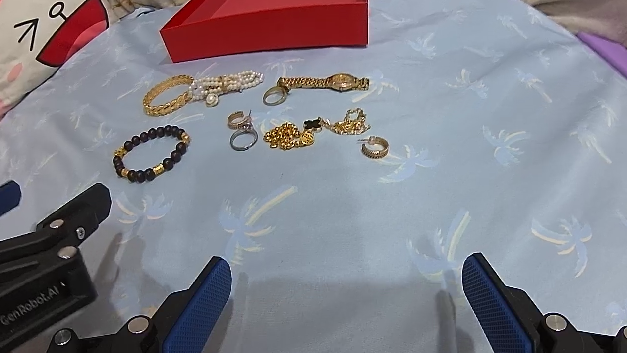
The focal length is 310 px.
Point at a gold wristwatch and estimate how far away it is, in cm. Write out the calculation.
Location: (339, 81)
Edges: (264, 93), (357, 78)
Apparent span = √((357 − 264)² + (93 − 78)²) = 94 px
True span ≈ 8.0 cm
Depth = focal length × true span / apparent span = 310 × 8.0 / 94 = 26.4 cm
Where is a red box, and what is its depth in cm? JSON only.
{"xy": [292, 14], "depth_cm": 27.3}
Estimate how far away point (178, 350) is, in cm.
6.5
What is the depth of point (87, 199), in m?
0.11
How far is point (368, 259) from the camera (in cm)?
14.4
